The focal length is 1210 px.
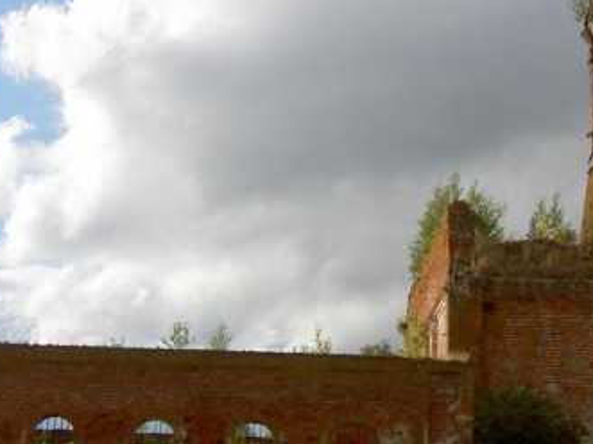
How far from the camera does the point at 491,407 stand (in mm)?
18444

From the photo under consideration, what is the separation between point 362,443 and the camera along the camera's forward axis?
22854 mm

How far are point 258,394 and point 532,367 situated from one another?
448 cm

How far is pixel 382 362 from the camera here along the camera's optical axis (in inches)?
732

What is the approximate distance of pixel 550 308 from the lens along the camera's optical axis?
1963cm

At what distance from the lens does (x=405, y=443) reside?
18.4 metres

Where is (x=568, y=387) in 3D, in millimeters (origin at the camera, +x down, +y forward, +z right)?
(2700, 19261, 4412)

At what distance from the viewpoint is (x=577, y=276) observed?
19704mm

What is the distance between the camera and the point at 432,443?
18347 millimetres

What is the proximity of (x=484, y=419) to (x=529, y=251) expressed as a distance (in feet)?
10.6

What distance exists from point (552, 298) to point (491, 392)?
2.01 metres

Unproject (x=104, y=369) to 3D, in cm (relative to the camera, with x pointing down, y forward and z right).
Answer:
(223, 1873, -286)

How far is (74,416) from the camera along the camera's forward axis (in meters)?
18.6

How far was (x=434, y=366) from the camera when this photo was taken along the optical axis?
1853 cm

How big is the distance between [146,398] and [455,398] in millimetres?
4698

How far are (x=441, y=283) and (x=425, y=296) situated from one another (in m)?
2.60

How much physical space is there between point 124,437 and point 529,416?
6.10 m

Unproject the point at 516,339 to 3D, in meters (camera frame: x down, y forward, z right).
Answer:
(1.93, 19.54, 3.61)
